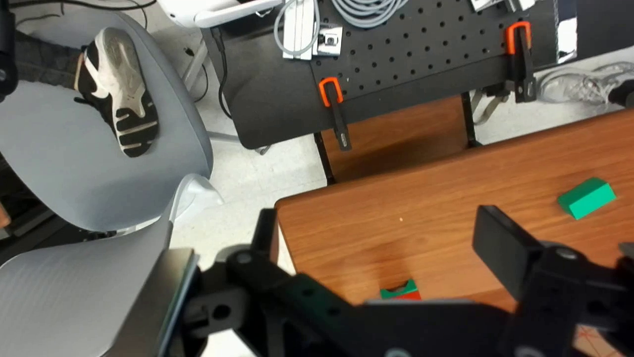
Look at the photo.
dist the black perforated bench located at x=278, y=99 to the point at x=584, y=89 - 1.233 m.
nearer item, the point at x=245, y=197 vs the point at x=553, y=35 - The point at x=553, y=35.
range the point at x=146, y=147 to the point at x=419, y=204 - 0.633 m.
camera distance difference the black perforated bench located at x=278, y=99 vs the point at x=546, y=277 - 0.474 m.
